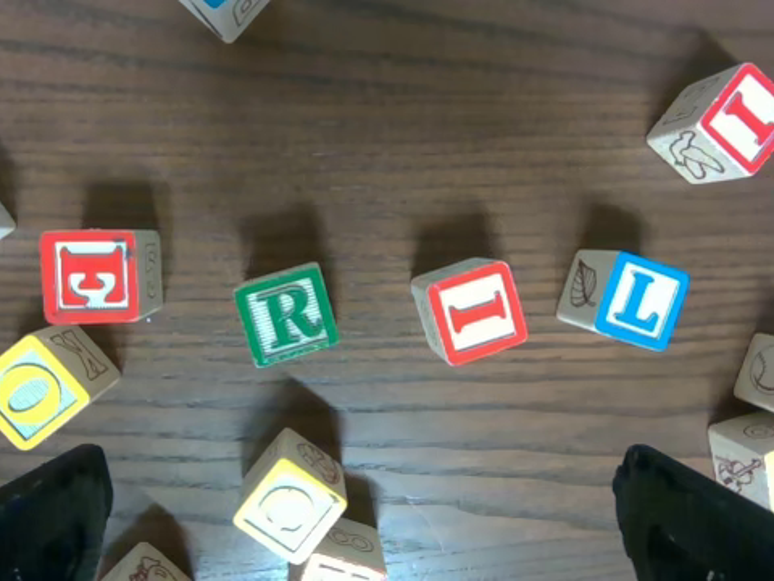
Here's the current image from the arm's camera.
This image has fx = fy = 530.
**Question:** Could you tell me whether the green-edged cube would fit into a gap 4 cm wide? Return a boolean.
**Answer:** true

